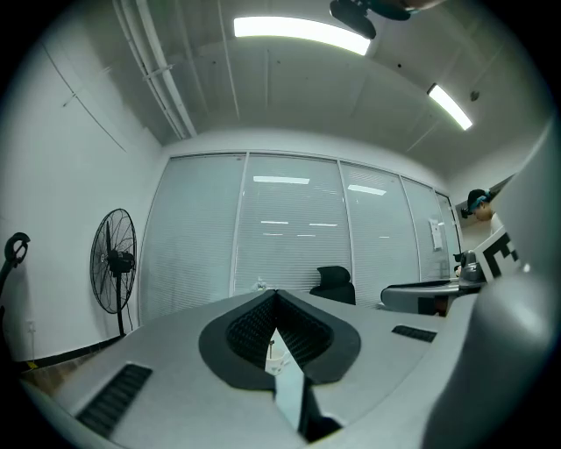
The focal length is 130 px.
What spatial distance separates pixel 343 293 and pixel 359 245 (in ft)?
1.67

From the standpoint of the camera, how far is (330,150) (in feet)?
4.97

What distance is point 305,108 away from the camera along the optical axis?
68.92 inches

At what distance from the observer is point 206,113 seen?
162.6 centimetres

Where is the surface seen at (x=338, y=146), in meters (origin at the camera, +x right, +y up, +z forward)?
(0.800, 1.058, 1.551)

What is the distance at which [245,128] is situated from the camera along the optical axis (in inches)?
60.56

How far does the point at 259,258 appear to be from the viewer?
1113 mm

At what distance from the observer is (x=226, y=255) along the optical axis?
43.38 inches

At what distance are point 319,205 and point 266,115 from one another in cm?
160.5

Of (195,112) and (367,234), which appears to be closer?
(367,234)

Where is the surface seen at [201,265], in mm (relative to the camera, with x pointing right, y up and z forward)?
(-705, -364, 1060)

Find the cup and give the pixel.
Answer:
[276, 360]

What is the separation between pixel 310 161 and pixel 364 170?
2.450ft

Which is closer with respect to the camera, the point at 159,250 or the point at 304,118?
the point at 159,250

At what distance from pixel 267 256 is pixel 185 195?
3.611 feet

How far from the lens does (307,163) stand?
1.44 meters

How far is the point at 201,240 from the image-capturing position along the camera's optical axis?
1.12m

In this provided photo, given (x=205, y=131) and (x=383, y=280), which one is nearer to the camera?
(x=383, y=280)
